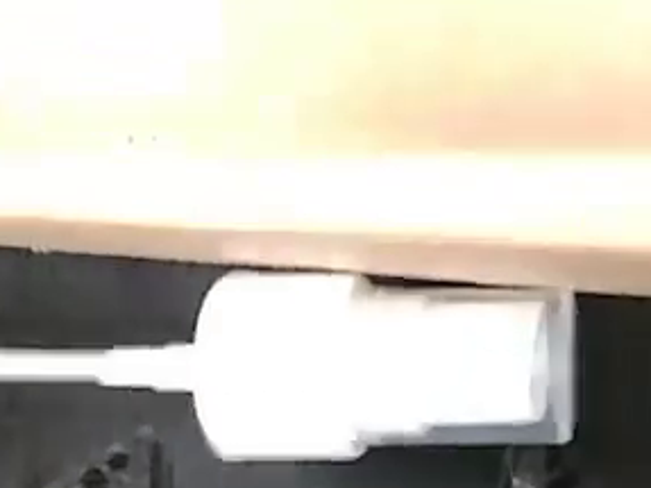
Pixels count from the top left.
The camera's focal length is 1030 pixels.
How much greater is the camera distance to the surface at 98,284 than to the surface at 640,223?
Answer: My estimate is 74 mm.
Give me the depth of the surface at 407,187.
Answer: Estimated at 83 mm.
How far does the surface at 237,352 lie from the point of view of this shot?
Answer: The depth is 123 mm.
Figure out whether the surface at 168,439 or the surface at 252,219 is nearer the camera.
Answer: The surface at 252,219 is nearer.
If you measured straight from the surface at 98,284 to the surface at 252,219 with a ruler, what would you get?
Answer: That's roughly 66 mm.
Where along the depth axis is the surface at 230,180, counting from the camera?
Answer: It's about 90 mm away.
